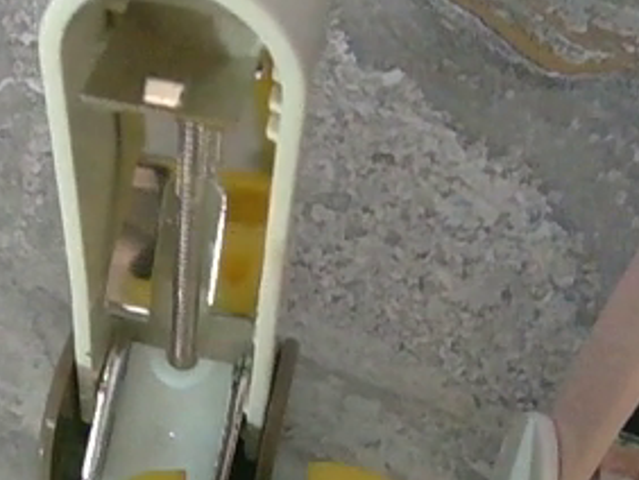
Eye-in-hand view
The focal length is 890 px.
Tell me how far into the scene the spot at 257,404 sits, measured from the camera. Use a full sentence. Measured from the camera, the spot at 257,404 is 101 millimetres away.
What distance separates the spot at 427,358 from the camera? Use a full sentence. The range from the camera to the spot at 427,358 is 128 millimetres.
How far back from the lens is the spot at 107,424? Use a full sentence. By my estimate, the spot at 107,424 is 101 millimetres from the camera.
